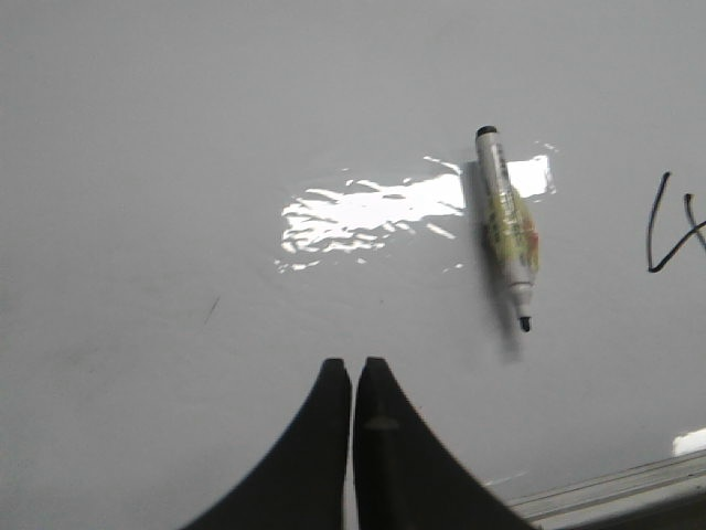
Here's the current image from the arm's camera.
The spot at pixel column 543, row 122 sits 37.1 centimetres from the camera.
The image puts the spot at pixel column 73, row 254 at a depth of 31.0 centimetres.
The spot at pixel column 50, row 49 and the spot at pixel column 73, row 254 are 15.0 centimetres apart.
The distance from the camera to the spot at pixel column 200, row 131 is 34.7 centimetres.
